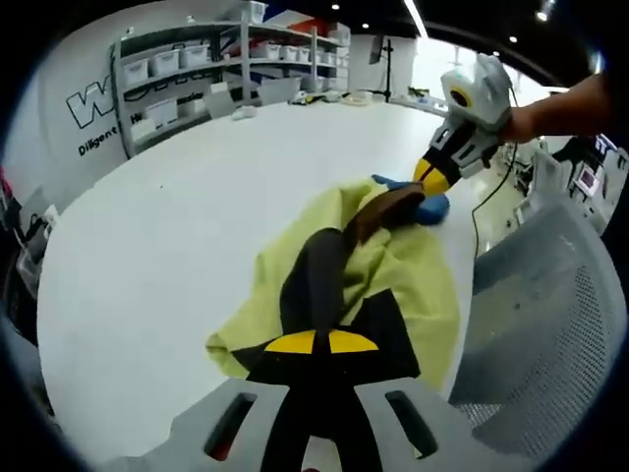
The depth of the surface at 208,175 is 38.7 centimeters.
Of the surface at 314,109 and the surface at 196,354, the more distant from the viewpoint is the surface at 314,109.
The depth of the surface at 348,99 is 124.9 centimeters.
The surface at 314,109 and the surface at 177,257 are 104.6 centimeters apart.
